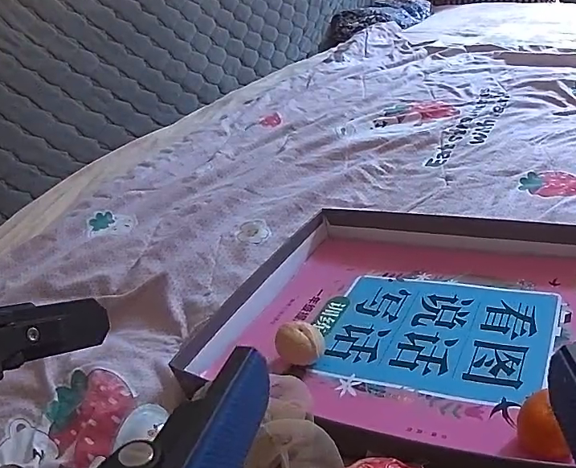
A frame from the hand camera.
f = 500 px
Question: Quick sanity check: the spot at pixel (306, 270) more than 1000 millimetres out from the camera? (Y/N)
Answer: N

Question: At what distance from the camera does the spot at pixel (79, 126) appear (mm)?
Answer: I'd say 829 millimetres.

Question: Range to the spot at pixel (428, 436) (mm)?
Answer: About 258 millimetres.

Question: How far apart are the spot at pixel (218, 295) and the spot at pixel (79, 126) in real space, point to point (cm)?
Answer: That's roughly 55.4 centimetres.

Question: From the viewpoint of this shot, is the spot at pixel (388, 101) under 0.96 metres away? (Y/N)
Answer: Y

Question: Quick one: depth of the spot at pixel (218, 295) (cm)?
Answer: 44.9 centimetres from the camera.

